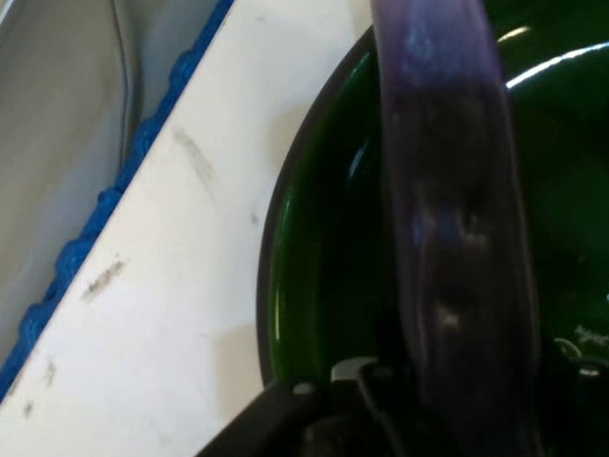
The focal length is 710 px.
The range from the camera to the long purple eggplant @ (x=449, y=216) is 153 millimeters.
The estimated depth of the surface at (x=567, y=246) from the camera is 209 millimeters.
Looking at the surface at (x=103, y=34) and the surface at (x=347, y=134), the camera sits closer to the surface at (x=347, y=134).
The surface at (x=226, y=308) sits 241 millimeters from the camera.
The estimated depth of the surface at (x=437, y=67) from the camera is 159 millimeters.
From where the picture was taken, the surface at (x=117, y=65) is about 551 millimeters away.
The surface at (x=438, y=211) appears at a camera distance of 154 millimeters.
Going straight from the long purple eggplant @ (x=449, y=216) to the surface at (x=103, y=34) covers 425 millimeters.
